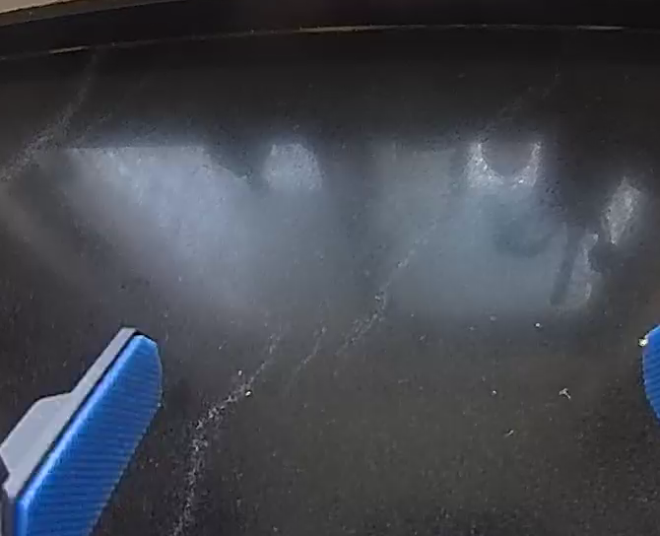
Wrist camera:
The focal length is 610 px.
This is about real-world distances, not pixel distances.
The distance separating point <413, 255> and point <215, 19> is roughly 9.8 inches.
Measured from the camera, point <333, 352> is 12.7 inches away.
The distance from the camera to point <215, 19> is 17.1 inches.
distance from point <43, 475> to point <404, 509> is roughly 9.2 inches
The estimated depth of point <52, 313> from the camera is 14.3 inches.
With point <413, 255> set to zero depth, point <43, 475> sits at -10.2 inches.
